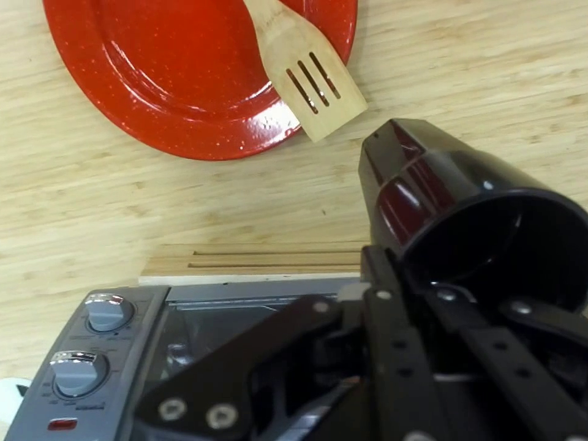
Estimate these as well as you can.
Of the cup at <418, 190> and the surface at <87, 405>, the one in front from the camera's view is the cup at <418, 190>.
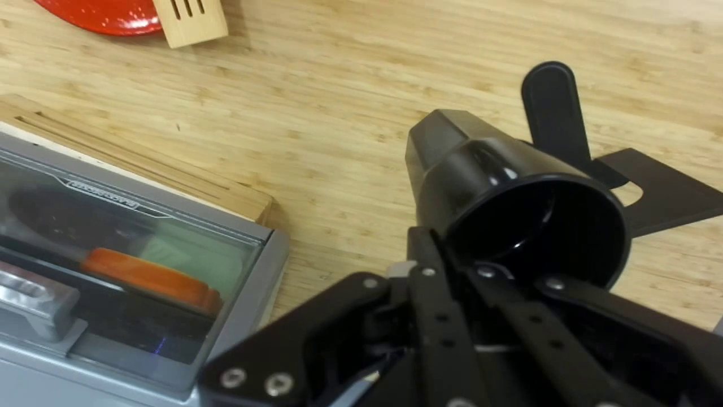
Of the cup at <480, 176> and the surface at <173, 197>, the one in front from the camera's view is the cup at <480, 176>.
